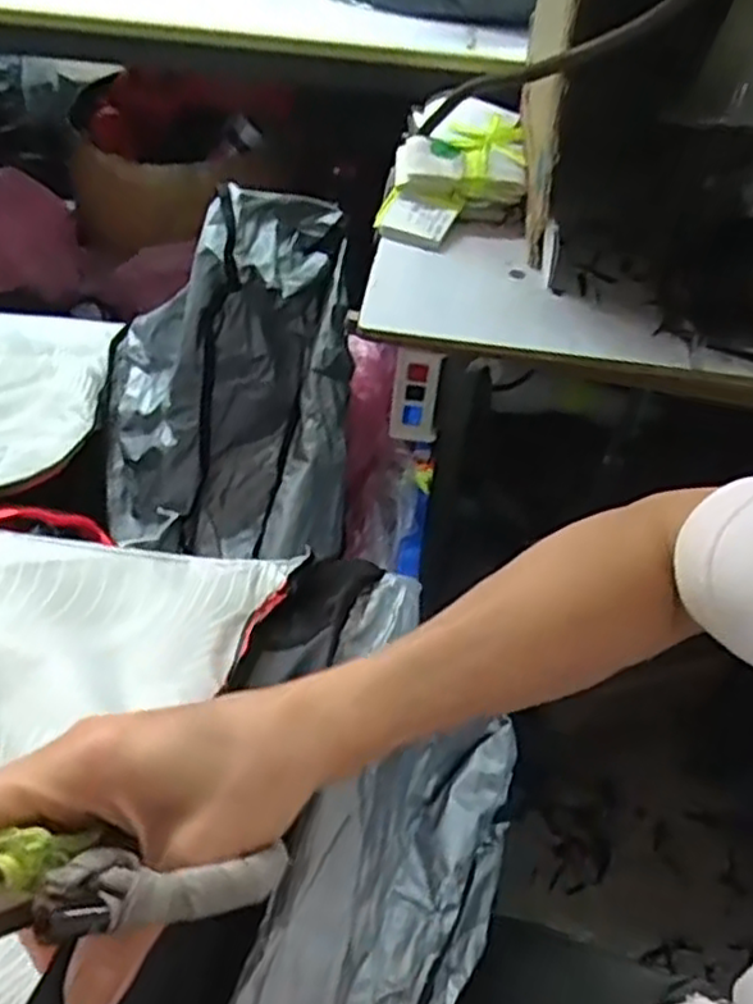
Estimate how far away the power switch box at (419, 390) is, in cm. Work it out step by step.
Opposite edges: (421, 350), (410, 443)
Actual size ≈ 9.3 cm
Apparent size = sqrt((421 - 410)^2 + (443 - 350)^2) = 94 px
Focal length ≈ 830 px
Distance from the camera = focal length * actual size / apparent size = 830 * 9.3 / 94 = 82.1 cm
